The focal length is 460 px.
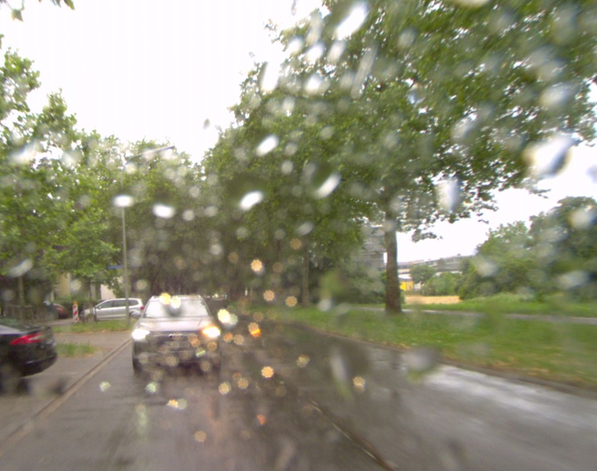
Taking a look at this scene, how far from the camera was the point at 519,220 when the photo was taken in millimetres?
91830

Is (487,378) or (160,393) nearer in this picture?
(160,393)

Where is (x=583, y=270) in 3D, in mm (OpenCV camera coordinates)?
(16352, 2491, 33070)

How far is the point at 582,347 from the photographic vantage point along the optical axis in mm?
11765

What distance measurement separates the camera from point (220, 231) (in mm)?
47732

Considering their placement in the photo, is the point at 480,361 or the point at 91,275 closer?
the point at 480,361

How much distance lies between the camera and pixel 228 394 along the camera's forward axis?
752cm

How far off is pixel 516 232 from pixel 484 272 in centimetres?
3362

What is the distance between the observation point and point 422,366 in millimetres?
11429

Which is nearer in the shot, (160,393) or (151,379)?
(160,393)

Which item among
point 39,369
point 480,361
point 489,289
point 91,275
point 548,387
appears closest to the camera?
point 39,369

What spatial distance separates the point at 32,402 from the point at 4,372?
0.67 metres

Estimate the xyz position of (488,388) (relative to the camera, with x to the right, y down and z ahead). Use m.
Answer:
(3.31, 2.86, 9.25)

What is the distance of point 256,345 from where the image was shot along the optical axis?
15148mm

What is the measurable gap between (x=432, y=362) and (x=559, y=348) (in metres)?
2.69

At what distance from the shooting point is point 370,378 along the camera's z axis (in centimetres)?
921

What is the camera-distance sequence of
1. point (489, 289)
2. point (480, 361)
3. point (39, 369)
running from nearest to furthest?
1. point (39, 369)
2. point (480, 361)
3. point (489, 289)

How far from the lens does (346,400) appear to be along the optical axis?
727cm

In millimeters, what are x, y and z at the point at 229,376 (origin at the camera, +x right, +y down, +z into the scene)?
(-1484, 2943, 9284)

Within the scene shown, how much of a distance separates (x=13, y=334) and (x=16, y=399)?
43.7 inches

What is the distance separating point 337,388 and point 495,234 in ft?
293

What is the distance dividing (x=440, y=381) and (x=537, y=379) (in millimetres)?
2690

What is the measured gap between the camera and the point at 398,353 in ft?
41.9
